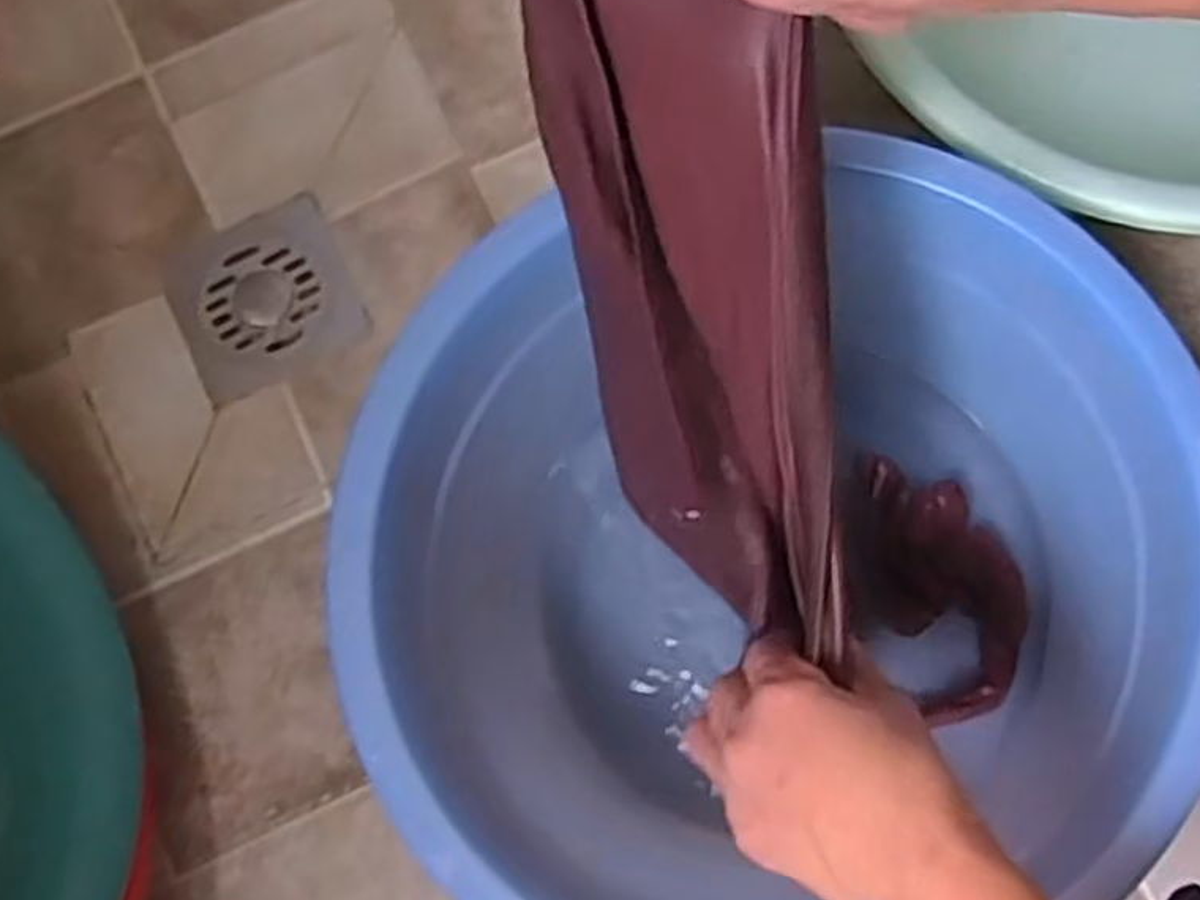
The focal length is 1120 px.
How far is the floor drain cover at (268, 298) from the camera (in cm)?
64.8
